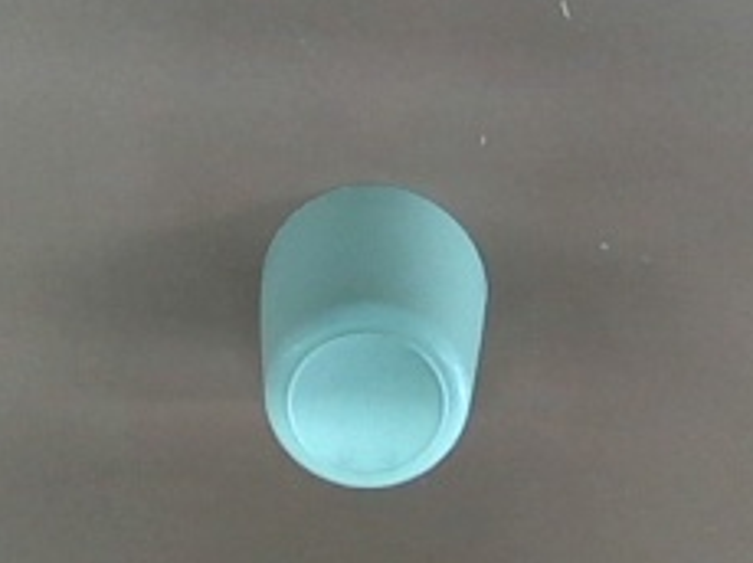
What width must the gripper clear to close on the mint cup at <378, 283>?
6.3 centimetres

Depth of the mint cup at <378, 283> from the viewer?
35.2 centimetres

